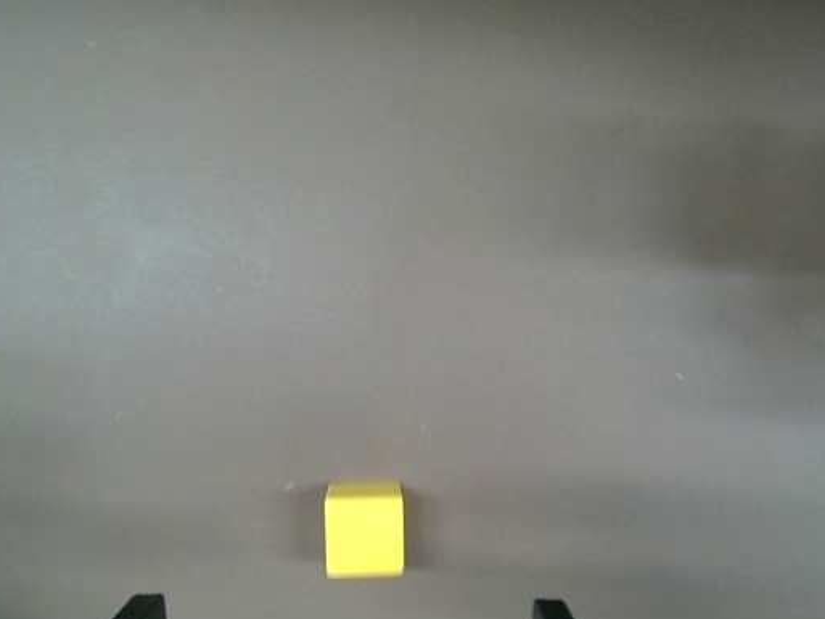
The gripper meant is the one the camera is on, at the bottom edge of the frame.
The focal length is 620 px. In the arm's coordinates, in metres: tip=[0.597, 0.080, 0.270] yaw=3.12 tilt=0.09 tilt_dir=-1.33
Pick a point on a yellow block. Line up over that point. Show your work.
Yellow block: pixel (362, 510)
Where the gripper would land: (386, 460)
Error right in the picture ≈ -0.014 m
Error up in the picture ≈ -0.023 m
Picture right, in the arm's axes = (cos(yaw), sin(yaw)) = (cos(3.12), sin(3.12)) = (-1.000, 0.022)
Picture up, in the arm's axes = (-sin(yaw), cos(yaw)) = (-0.022, -1.000)
Move = error right × picture right + error up × picture up = -0.014 × (-1.000, 0.022) + (-0.023) × (-0.022, -1.000) = (0.015, 0.023) m
Target = tip + move = (0.597, 0.080) + (0.015, 0.023) = (0.612, 0.103) m
Distance to move = √(0.015² + 0.023²) = 0.027 m
Lined up before the move (within 0.02 m)? 0.027 ≥ 0.02, so no
